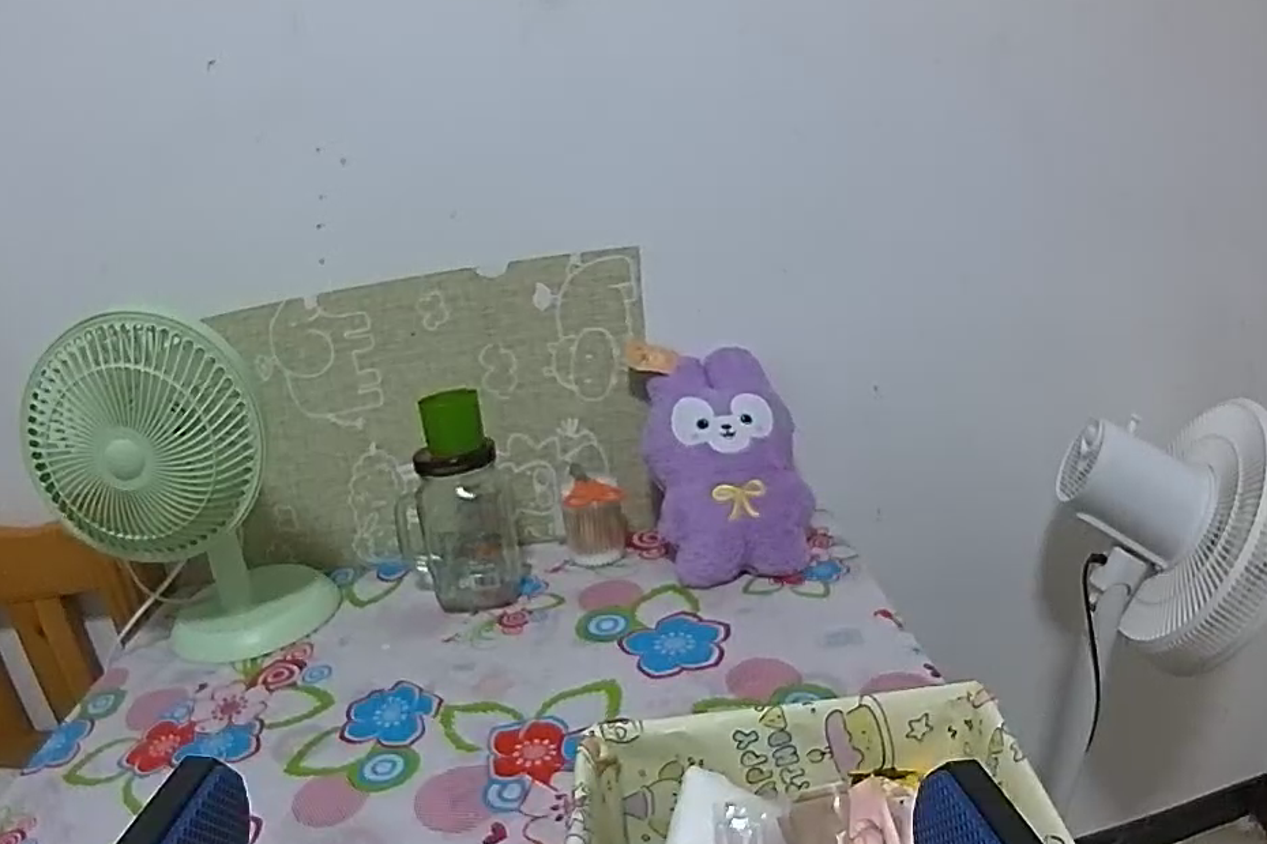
How much is the distance from the purple plush rabbit near (718, 425) to the white floor fan near (1210, 516)?
Answer:
0.493 metres
Teleop here, how wide is the purple plush rabbit so I can set the jaws?
Answer:
0.122 metres
